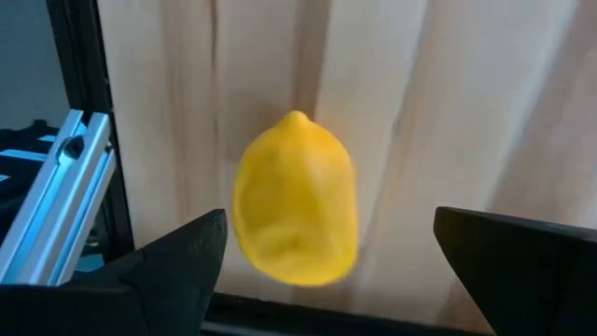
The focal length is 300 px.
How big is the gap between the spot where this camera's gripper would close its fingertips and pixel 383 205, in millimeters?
51

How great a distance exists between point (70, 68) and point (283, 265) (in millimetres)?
125

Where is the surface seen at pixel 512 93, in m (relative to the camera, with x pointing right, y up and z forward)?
(0.087, 0.031, 0.123)

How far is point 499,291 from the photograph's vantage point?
0.253 ft

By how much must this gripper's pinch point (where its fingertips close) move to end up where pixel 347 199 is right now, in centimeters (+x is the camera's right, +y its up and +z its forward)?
(0.7, 0.7, 1.0)

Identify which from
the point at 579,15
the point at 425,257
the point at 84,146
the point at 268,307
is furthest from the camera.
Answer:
the point at 268,307

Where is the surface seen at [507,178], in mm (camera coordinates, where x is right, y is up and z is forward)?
(96, -5, 139)

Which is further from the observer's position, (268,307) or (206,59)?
(268,307)

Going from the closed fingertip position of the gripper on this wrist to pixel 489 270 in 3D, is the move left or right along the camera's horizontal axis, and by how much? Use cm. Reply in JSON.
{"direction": "right", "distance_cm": 3.9}

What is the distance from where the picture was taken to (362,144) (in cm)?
13.7

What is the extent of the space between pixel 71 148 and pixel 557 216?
23.3 centimetres

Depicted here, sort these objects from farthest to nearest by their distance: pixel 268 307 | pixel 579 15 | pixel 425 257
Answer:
pixel 268 307
pixel 425 257
pixel 579 15

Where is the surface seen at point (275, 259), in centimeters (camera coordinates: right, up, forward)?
(-1.1, -3.6, 12.0)

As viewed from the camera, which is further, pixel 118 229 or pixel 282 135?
pixel 118 229

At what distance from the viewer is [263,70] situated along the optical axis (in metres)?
0.127

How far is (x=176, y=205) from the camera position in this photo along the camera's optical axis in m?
0.160

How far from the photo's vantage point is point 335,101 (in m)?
0.130

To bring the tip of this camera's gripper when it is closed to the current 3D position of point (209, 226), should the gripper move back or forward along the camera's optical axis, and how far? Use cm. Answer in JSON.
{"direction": "back", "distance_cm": 2.0}

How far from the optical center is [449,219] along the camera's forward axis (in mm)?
96

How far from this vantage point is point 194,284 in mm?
79

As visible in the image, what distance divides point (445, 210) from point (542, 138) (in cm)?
7.1

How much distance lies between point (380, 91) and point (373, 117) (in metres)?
0.011

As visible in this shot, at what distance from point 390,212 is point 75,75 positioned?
0.158 metres

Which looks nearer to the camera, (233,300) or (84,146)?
(84,146)

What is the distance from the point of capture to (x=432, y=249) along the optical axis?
0.159 meters

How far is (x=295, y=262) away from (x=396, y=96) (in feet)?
0.263

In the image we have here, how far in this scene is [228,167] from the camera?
0.482ft
